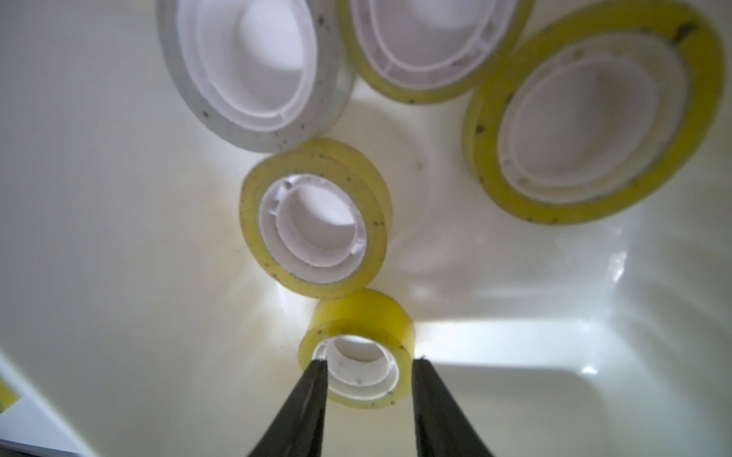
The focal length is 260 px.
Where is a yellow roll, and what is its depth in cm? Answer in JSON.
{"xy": [367, 316], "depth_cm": 8.7}
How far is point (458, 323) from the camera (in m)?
0.11
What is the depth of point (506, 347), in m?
0.11
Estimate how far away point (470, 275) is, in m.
0.10
